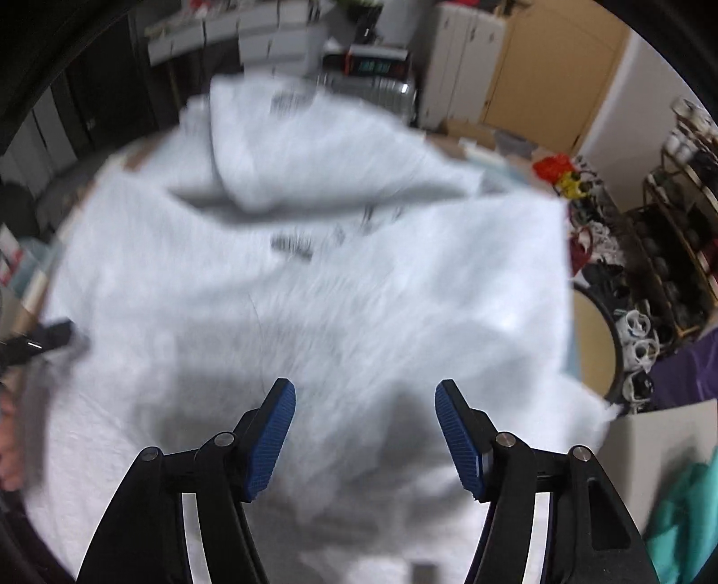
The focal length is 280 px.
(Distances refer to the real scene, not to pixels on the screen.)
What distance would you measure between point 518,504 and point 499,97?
187.8cm

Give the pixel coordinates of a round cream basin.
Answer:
(595, 342)

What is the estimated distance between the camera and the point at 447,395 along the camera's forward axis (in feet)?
0.330

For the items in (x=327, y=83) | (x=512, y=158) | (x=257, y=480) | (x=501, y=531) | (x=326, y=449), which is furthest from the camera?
(x=512, y=158)

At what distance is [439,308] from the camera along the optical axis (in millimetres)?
164

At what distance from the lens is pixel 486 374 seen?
0.144 metres

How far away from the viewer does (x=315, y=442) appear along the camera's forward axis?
0.126m

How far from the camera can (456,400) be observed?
97 mm

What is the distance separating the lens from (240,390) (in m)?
0.136

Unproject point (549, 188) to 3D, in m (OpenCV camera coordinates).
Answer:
(0.895, -0.605, 1.054)

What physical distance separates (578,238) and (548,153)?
1120 millimetres

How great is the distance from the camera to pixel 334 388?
0.141 m

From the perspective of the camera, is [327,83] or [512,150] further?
[512,150]

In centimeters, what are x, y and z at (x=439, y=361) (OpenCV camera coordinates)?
(4.0, 2.8, 15.0)

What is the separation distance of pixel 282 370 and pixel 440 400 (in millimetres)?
85

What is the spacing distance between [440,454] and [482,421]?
5.0 cm

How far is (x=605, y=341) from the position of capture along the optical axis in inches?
16.43

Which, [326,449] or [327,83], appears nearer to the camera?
[326,449]
